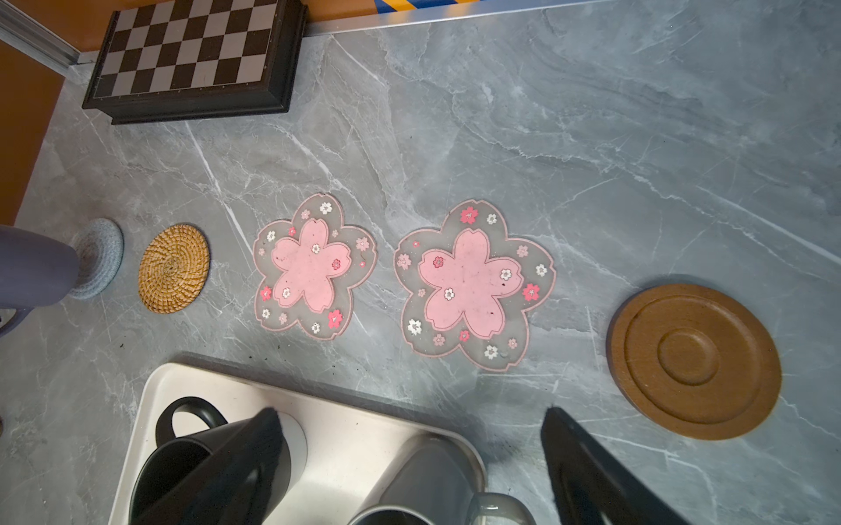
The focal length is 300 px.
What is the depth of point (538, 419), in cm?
25.4
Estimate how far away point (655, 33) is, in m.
0.296
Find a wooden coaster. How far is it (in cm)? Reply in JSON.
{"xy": [176, 257], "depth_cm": 37.4}
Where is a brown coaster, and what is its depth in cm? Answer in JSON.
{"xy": [693, 359], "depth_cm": 23.2}
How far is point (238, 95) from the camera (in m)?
0.371
